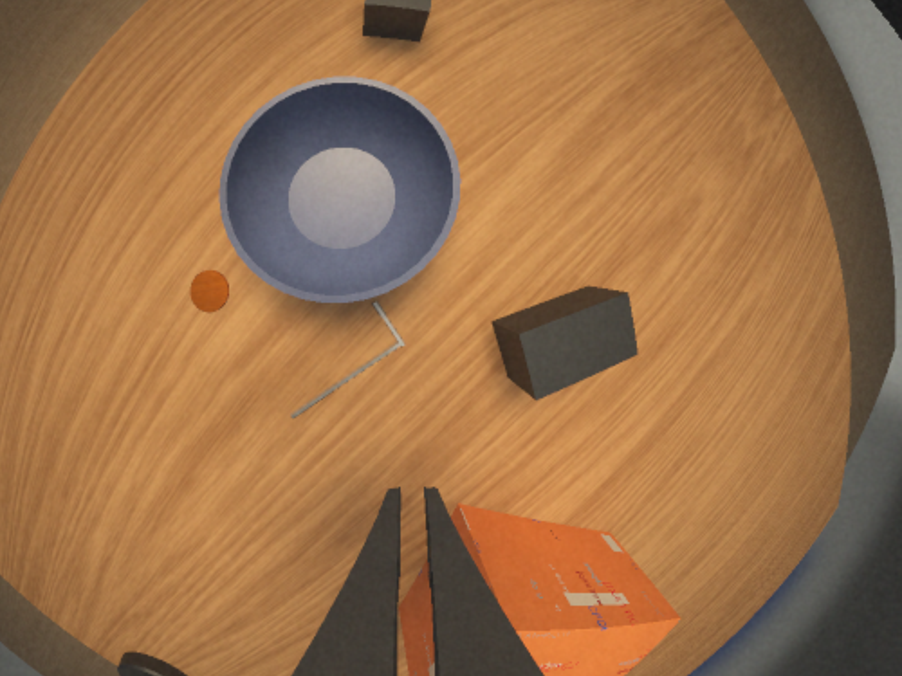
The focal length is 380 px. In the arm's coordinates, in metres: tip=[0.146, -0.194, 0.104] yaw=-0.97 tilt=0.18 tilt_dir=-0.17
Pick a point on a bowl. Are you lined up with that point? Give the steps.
Bowl: at (340, 190)
Where the gripper would land: (391, 407)
Offset right in the picture ≈ -0.021 m
Offset up in the picture ≈ 0.110 m
Picture right, in the arm's axes = (cos(yaw), sin(yaw)) = (cos(-0.97), sin(-0.97)) = (0.565, -0.825)
Picture up, in the arm's axes = (-sin(yaw), cos(yaw)) = (0.825, 0.565)
Move = offset right × picture right + offset up × picture up = -0.021 × (0.565, -0.825) + 0.110 × (0.825, 0.565) = (0.079, 0.079) m
Target = tip + move = (0.146, -0.194) + (0.079, 0.079) = (0.225, -0.115) m
Length of the move = √(0.079² + 0.079²) = 0.112 m
Lined up (within 0.02 m)? 0.112 ≥ 0.02, so no
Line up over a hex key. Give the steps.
Hex key: at (361, 368)
Where the gripper would land: (391, 407)
Offset right in the picture ≈ -0.015 m
Offset up in the picture ≈ 0.022 m
Picture right, in the arm's axes = (cos(yaw), sin(yaw)) = (cos(-0.97), sin(-0.97)) = (0.565, -0.825)
Picture up, in the arm's axes = (-sin(yaw), cos(yaw)) = (0.825, 0.565)
Move = offset right × picture right + offset up × picture up = -0.015 × (0.565, -0.825) + 0.022 × (0.825, 0.565) = (0.010, 0.025) m
Target = tip + move = (0.146, -0.194) + (0.010, 0.025) = (0.156, -0.169) m
Length of the move = √(0.010² + 0.025²) = 0.027 m
Lined up to begin with (within 0.02 m)? 0.027 ≥ 0.02, so no
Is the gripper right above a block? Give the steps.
Block: at (567, 339)
Where the gripper would land: (391, 407)
Offset right in the picture ≈ 0.077 m
Offset up in the picture ≈ 0.040 m
Picture right, in the arm's axes = (cos(yaw), sin(yaw)) = (cos(-0.97), sin(-0.97)) = (0.565, -0.825)
Picture up, in the arm's axes = (-sin(yaw), cos(yaw)) = (0.825, 0.565)
Move = offset right × picture right + offset up × picture up = 0.077 × (0.565, -0.825) + 0.040 × (0.825, 0.565) = (0.077, -0.041) m
Target = tip + move = (0.146, -0.194) + (0.077, -0.041) = (0.223, -0.235) m
Length of the move = √(0.077² + (-0.041)²) = 0.087 m
Lined up (within 0.02 m)? 0.087 ≥ 0.02, so no
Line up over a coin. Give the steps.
Coin: at (210, 291)
Where the gripper would land: (391, 407)
Offset right in the picture ≈ -0.088 m
Offset up in the picture ≈ 0.068 m
Picture right, in the arm's axes = (cos(yaw), sin(yaw)) = (cos(-0.97), sin(-0.97)) = (0.565, -0.825)
Picture up, in the arm's axes = (-sin(yaw), cos(yaw)) = (0.825, 0.565)
Move = offset right × picture right + offset up × picture up = -0.088 × (0.565, -0.825) + 0.068 × (0.825, 0.565) = (0.006, 0.111) m
Target = tip + move = (0.146, -0.194) + (0.006, 0.111) = (0.152, -0.083) m
Length of the move = √(0.006² + 0.111²) = 0.111 m
Lined up to begin with (within 0.02 m)? 0.111 ≥ 0.02, so no
